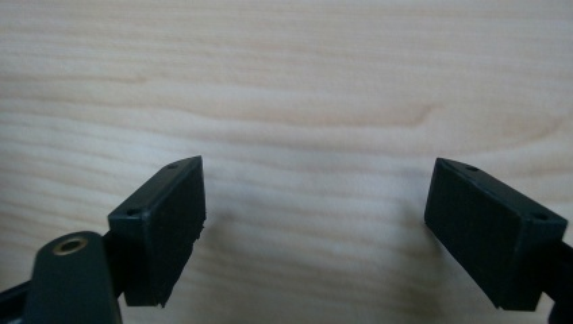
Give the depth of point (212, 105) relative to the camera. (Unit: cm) 13.2
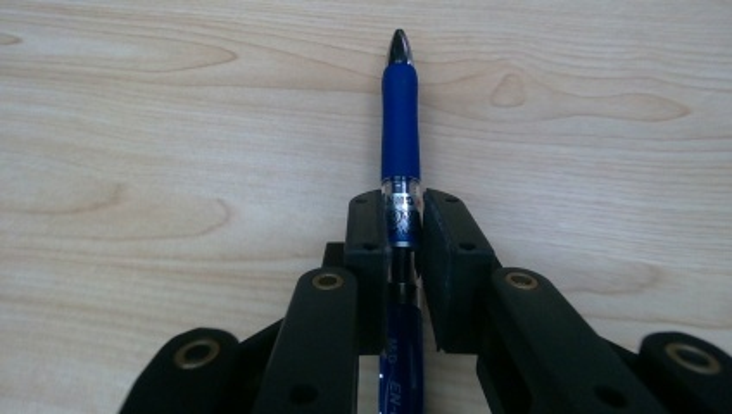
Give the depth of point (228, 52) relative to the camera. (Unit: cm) 14.9
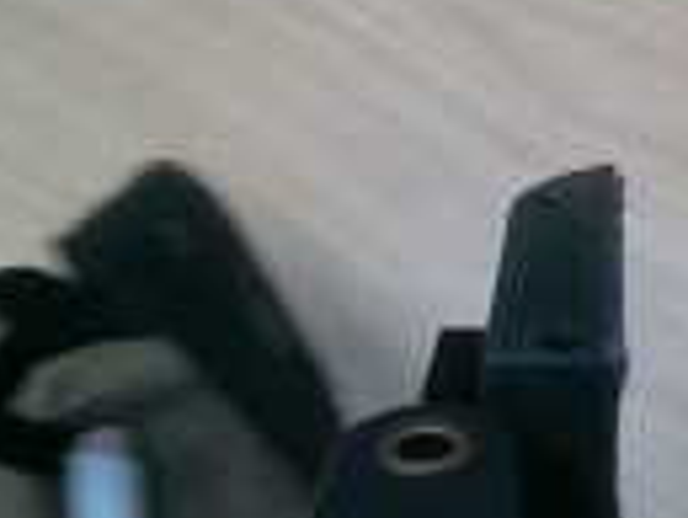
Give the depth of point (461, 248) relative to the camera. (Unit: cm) 26.0
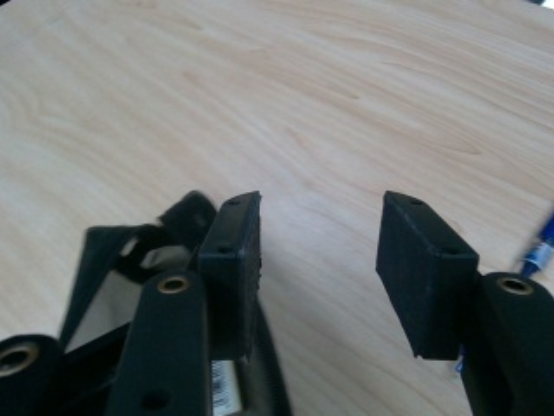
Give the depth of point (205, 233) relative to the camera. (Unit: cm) 17.4
